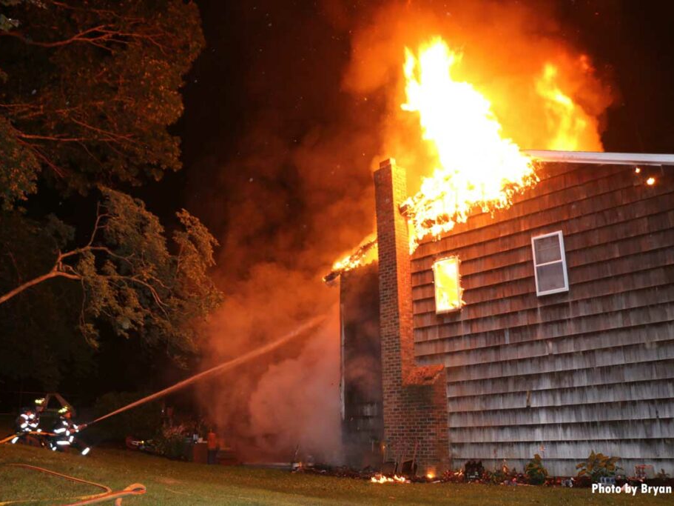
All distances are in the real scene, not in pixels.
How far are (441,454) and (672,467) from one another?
405cm

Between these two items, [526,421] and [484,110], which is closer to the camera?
[526,421]

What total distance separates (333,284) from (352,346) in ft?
7.44

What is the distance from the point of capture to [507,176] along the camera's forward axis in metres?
11.0

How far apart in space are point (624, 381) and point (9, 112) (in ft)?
40.5

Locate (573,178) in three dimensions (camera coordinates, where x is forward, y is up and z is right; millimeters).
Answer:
(10042, 1326, 4244)

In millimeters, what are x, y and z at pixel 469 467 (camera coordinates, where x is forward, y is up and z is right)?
(10408, -3988, 2461)

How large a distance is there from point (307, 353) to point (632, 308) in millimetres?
9739

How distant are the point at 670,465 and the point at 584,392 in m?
1.55

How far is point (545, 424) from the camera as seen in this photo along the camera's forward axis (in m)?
9.71

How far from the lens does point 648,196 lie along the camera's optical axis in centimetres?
907

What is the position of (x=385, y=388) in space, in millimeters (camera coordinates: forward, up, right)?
(12040, -2912, 1034)

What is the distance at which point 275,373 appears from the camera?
1747 cm

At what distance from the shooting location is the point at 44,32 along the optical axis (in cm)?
1133

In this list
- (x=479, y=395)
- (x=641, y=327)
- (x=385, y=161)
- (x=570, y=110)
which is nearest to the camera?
(x=641, y=327)

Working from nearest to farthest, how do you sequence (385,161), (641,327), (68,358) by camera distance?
(641,327) → (385,161) → (68,358)

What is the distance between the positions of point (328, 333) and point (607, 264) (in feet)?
28.0

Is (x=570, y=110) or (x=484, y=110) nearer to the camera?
(x=484, y=110)

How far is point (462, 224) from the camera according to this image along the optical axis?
11.6 m

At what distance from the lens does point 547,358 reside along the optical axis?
32.4ft

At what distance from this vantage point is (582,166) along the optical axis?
9948 mm

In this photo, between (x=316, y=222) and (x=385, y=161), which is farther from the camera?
(x=316, y=222)

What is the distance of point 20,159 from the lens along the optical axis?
9793mm
